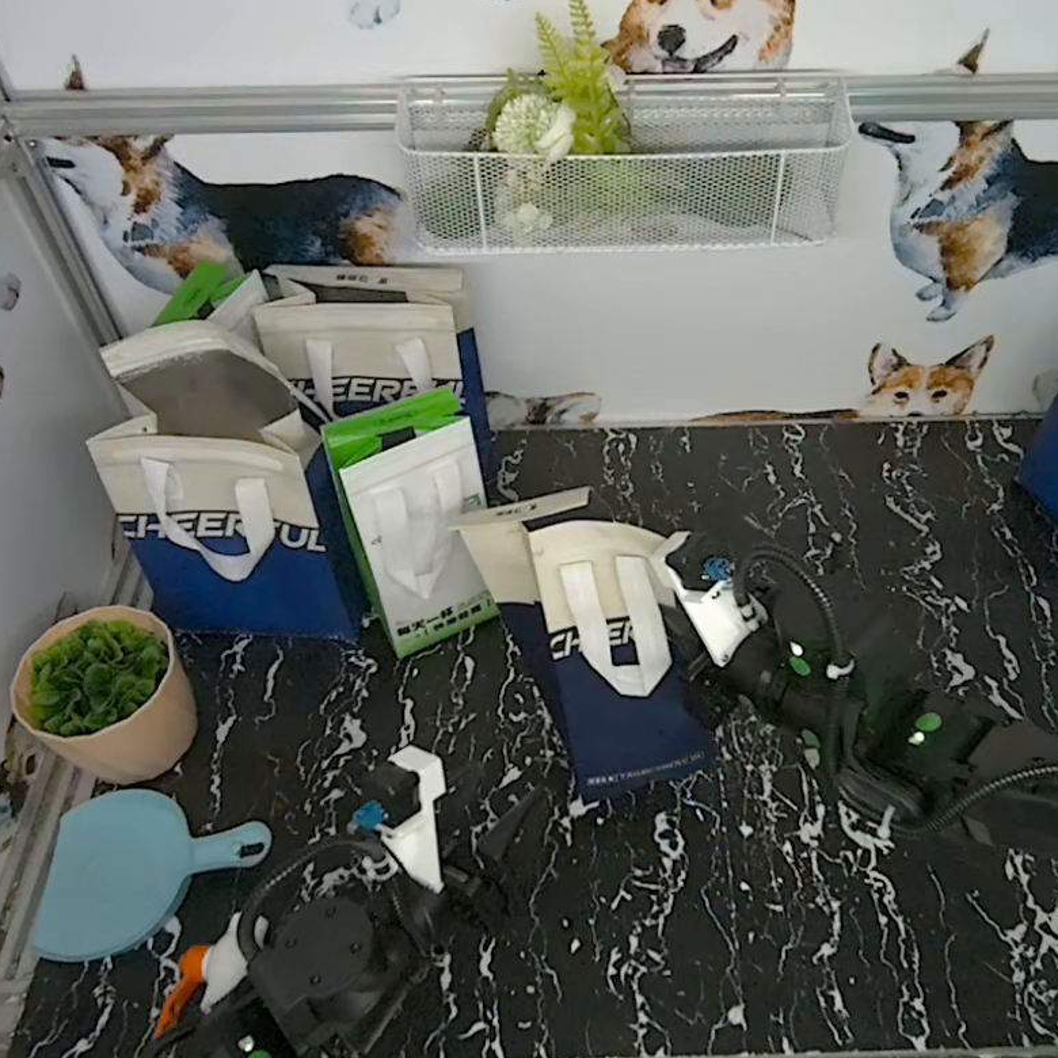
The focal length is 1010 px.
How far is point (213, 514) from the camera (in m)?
0.927
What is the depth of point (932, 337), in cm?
119.3
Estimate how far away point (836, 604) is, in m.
0.578
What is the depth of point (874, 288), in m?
1.137
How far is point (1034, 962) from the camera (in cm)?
84.4
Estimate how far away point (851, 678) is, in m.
0.598
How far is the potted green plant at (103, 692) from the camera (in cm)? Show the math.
True span ≈ 15.9 cm
Edge pixels: (103, 604), (103, 780)
Apparent span = 780 − 604 = 176 px
Distance = focal length × true span ÷ apparent span = 1010 × 15.9 ÷ 176 = 91.2 cm
